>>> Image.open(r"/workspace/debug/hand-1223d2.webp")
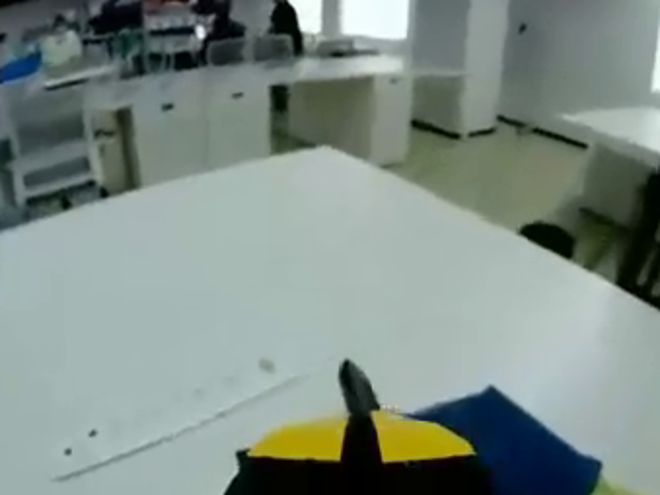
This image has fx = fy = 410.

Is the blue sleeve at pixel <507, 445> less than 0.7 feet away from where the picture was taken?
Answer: No.
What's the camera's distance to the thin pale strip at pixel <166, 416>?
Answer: About 1.2 feet.
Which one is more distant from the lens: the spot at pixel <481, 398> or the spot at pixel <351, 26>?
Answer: The spot at pixel <351, 26>.
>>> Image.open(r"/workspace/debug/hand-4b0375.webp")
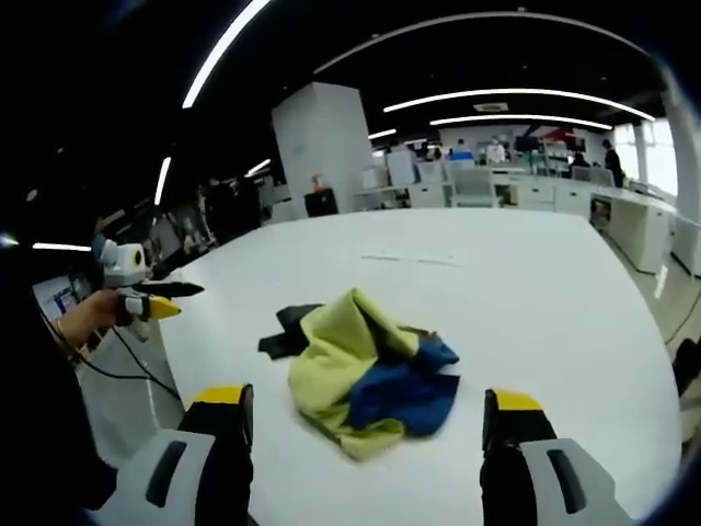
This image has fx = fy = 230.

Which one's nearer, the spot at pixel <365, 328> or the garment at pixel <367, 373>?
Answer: The garment at pixel <367, 373>.
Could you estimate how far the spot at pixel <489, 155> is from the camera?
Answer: About 14.6 feet.
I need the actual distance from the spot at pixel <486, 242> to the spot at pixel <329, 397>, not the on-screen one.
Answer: About 1.9 feet.
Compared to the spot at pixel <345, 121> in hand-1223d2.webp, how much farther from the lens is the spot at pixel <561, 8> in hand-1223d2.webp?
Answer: About 1.8 feet.
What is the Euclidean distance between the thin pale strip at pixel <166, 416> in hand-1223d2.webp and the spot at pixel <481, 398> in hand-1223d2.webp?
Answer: About 1.0 feet.
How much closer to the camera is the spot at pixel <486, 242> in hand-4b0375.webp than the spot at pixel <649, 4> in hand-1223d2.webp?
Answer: 7.3 feet.
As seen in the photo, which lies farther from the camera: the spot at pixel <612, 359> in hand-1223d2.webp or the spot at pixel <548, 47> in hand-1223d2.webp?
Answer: The spot at pixel <548, 47> in hand-1223d2.webp.
